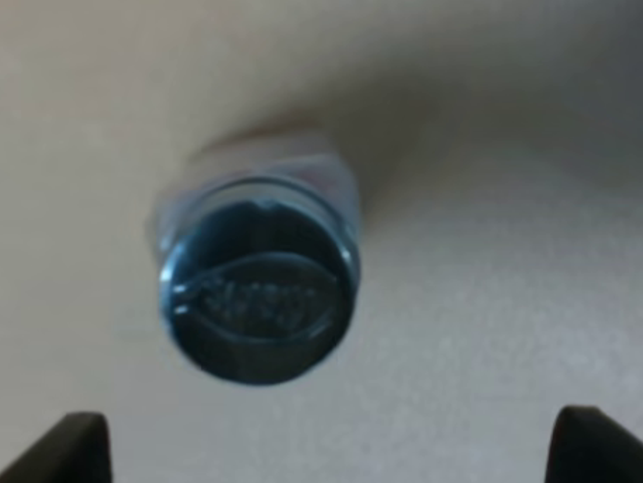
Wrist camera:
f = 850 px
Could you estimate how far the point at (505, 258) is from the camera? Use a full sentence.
Seen from the camera, the point at (505, 258) lies at a depth of 208 mm.
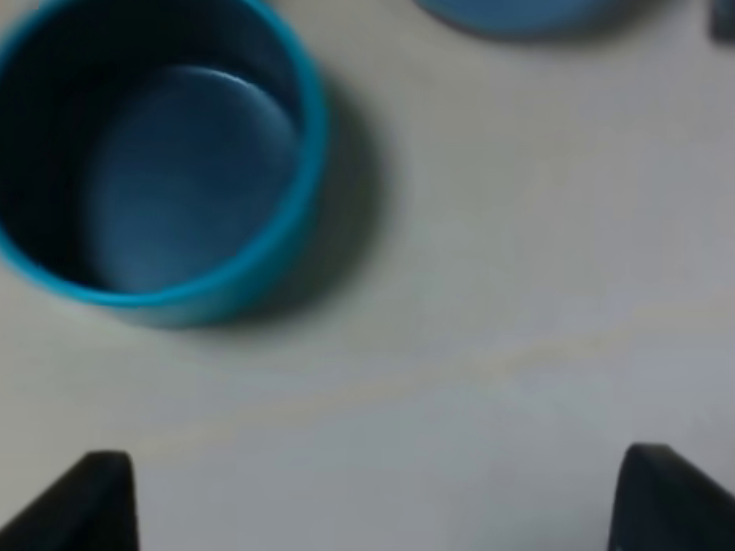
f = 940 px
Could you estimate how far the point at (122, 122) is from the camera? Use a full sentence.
Seen from the camera, the point at (122, 122) lies at a depth of 352 mm.
